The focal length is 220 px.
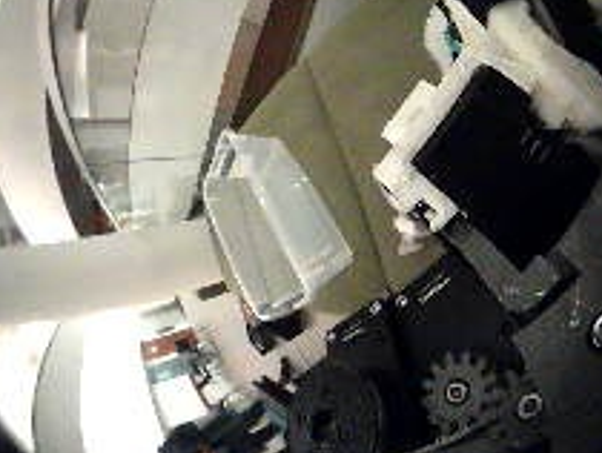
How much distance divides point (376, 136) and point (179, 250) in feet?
4.890

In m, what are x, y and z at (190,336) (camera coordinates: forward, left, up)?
(5.721, 3.165, -3.326)

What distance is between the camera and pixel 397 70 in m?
0.330

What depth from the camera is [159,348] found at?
5809mm

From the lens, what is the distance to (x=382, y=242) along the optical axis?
47.0 cm

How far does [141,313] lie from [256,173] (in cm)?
881.5

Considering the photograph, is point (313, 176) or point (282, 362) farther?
point (282, 362)

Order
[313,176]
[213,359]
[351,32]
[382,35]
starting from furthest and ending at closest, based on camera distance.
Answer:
[213,359], [313,176], [351,32], [382,35]

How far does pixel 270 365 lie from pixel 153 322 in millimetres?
6620

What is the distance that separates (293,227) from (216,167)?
13.83 inches

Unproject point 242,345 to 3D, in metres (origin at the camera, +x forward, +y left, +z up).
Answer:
(2.984, 0.846, -1.757)

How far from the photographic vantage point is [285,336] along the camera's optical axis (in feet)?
5.407

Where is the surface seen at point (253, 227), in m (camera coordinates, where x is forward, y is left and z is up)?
(0.738, 0.161, -0.008)

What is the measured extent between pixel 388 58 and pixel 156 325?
9.087m

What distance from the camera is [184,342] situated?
545.6cm

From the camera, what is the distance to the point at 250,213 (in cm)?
75.6

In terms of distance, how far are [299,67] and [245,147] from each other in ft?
0.971

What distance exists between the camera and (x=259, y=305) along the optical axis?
2.040 ft

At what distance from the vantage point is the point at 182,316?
7.118m

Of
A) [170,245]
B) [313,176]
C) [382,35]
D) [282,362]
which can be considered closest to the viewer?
[382,35]

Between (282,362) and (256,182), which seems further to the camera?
(282,362)

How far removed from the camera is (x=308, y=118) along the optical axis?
538 mm
